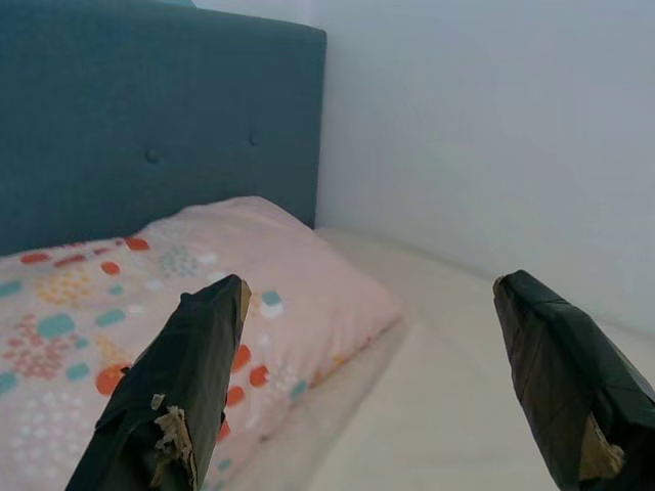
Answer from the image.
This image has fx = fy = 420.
Which is the far one, the pillow at pixel (124, 308) or point (290, 293)? Answer in a sentence.
=> Measured from the camera, the farther of the pillow at pixel (124, 308) and point (290, 293) is point (290, 293).
From where the camera sits, does point (136, 100) lie nearer than point (89, 409)?
=> Nope.
Which of point (328, 397) or point (78, 428) is the shorter distance from the camera? Answer in a sentence.
=> Of point (328, 397) and point (78, 428), the lower depth value goes to point (78, 428).
checking depth order, point (62, 370) or point (294, 139) nearer the camera? Answer in a sentence.
=> Between point (62, 370) and point (294, 139), the one that comes first in depth is point (62, 370).
Could you work out the distance between the pillow at pixel (124, 308) and point (136, 100)? Answer in a sentence.
=> Going straight from the pillow at pixel (124, 308) to point (136, 100) covers 30.4 centimeters.
how far away is point (62, 370) from point (78, 428)
Answer in a sentence.
=> Point (62, 370) lies at a distance from point (78, 428) of about 5.7 centimeters.
